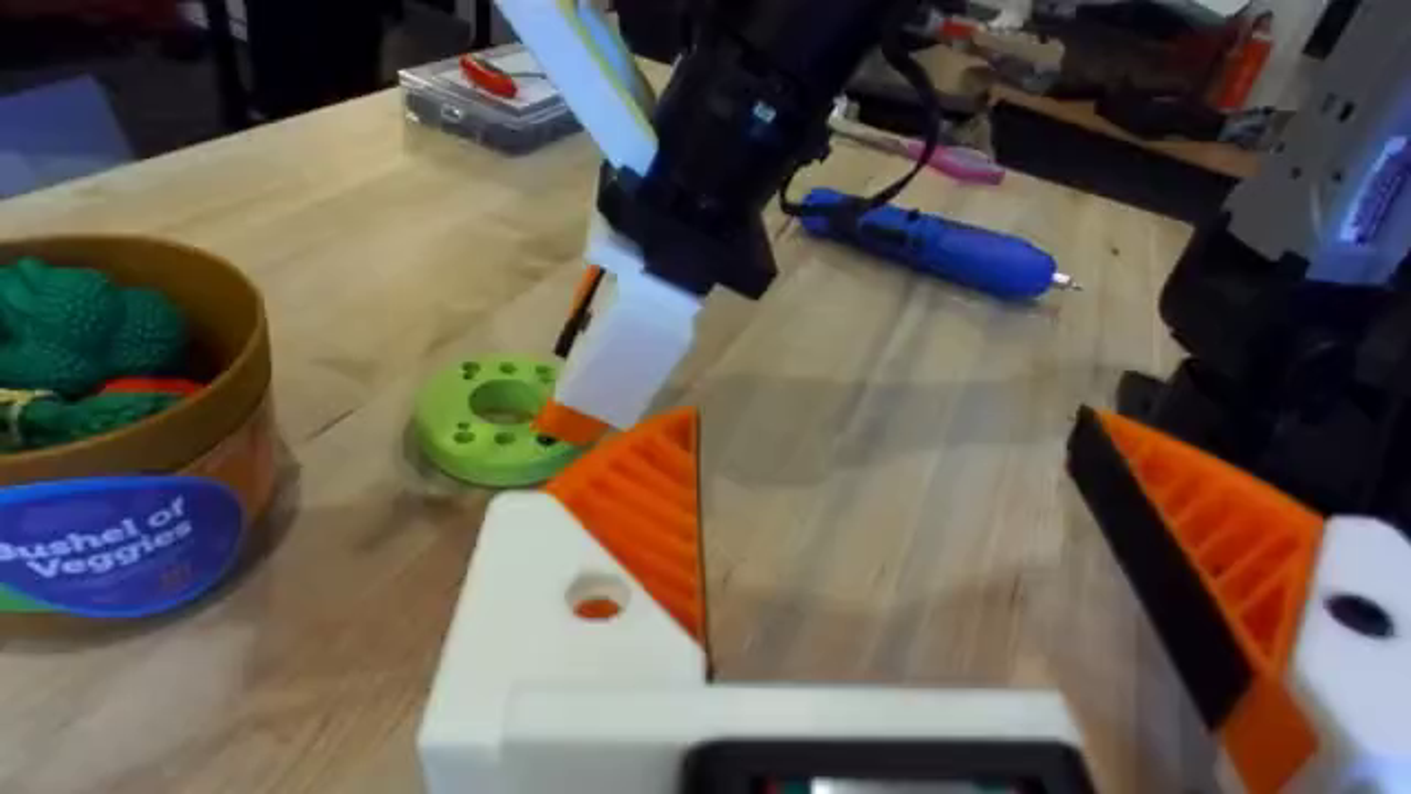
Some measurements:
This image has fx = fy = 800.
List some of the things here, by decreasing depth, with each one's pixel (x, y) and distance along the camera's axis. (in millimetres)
clear plastic case: [435, 93]; 703 mm
red tool: [486, 76]; 702 mm
blue electric screwdriver: [999, 265]; 617 mm
green plastic ring: [472, 420]; 391 mm
green toy vegetable: [67, 331]; 293 mm
brown basket: [225, 433]; 276 mm
green toy vegetable: [51, 433]; 267 mm

